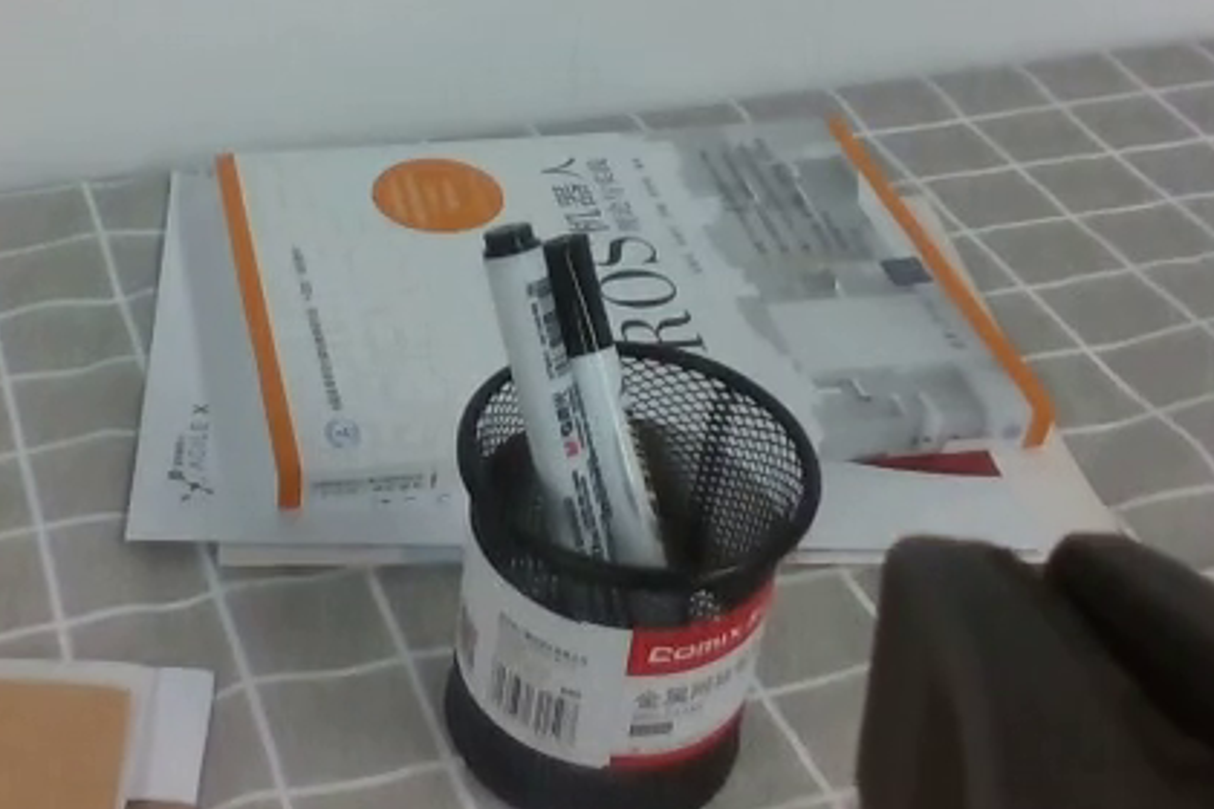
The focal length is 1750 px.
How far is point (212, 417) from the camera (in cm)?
60.6
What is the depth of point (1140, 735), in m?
0.09
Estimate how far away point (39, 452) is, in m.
0.59
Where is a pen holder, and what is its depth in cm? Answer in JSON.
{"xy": [602, 677], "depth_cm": 44.0}
